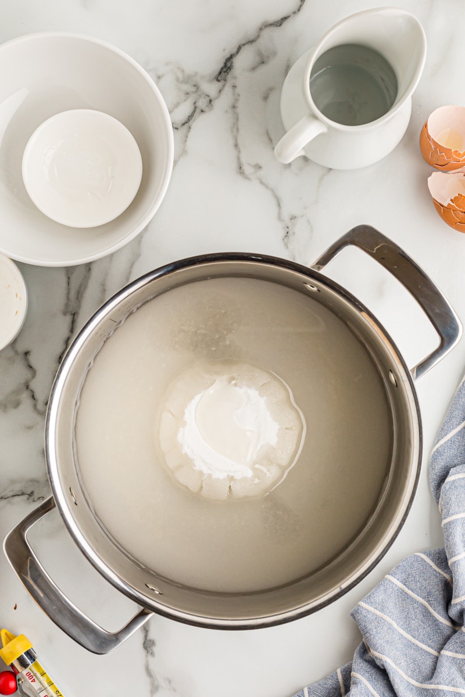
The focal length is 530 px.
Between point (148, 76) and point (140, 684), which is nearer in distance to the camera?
point (148, 76)

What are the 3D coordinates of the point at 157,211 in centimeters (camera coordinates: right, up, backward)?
(-9, 17, -63)

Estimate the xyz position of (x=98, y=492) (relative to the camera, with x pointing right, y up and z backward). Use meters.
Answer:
(-0.15, -0.16, -0.58)

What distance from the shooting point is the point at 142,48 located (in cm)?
62

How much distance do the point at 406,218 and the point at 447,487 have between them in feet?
1.10

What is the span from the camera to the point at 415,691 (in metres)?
0.64

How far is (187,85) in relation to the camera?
63 centimetres

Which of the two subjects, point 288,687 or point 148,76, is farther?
point 288,687

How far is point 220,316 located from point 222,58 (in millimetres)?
308

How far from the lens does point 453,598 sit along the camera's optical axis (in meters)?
0.64

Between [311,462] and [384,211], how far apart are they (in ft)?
1.04

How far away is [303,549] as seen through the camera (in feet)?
1.97

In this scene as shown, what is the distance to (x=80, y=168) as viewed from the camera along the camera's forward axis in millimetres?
611

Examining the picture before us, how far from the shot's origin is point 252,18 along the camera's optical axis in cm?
62

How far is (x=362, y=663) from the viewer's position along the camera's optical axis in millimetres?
642

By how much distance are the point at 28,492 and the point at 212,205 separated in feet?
1.35

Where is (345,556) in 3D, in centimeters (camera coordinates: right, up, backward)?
(12, -23, -57)

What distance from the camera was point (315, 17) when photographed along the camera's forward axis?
626mm

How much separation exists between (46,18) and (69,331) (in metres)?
0.36

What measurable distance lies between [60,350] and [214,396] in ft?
0.64
